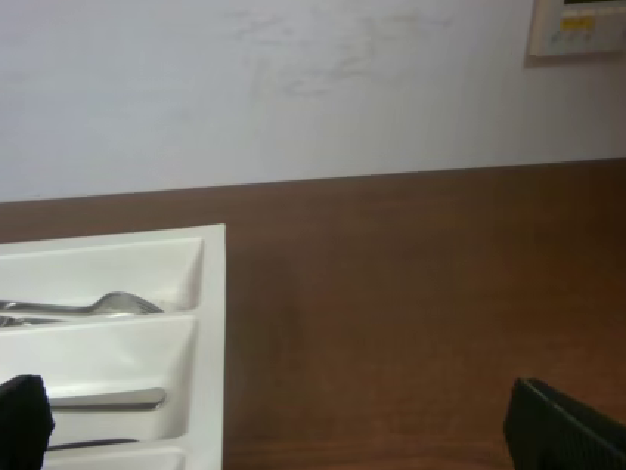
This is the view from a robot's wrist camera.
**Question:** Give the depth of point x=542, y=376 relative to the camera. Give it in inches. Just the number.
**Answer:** 13.2

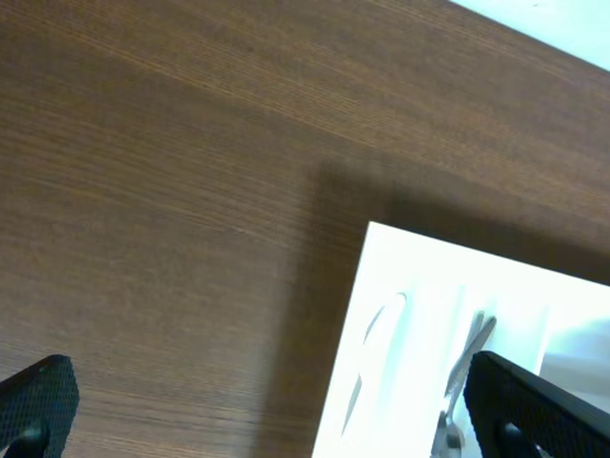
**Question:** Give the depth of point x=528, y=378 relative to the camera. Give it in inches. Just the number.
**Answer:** 3.2

